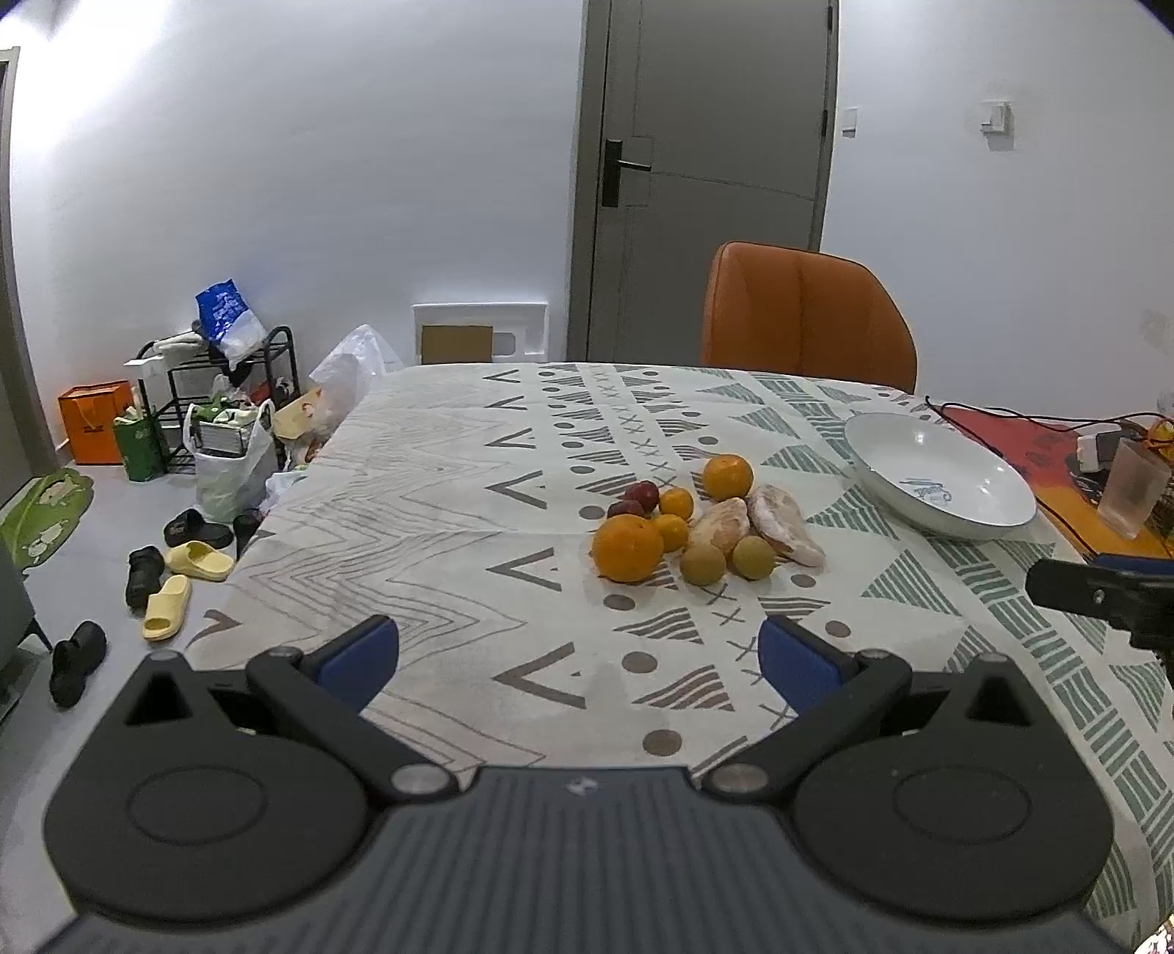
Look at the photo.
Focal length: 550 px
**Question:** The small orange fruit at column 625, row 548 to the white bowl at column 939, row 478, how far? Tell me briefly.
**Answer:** approx 35.5 cm

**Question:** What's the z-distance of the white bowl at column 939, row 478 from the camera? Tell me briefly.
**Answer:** I'd estimate 44.9 cm.

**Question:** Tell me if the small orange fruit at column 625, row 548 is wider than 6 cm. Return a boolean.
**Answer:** False

